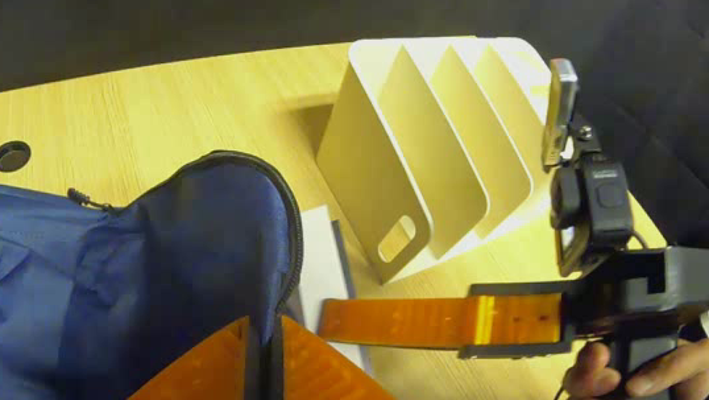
Question: Depth estimate for the point at [41, 78], please. (in cm)
Answer: Roughly 46.3 cm.

Question: Check whether the camera can see a wooden table.
Answer: yes

